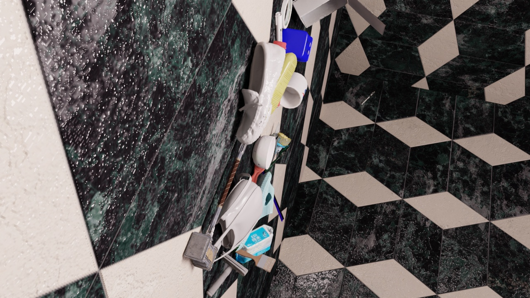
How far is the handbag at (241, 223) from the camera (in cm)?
98.9
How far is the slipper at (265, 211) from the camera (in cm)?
116.7
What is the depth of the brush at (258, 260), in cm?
117.6
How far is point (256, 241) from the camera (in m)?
1.23
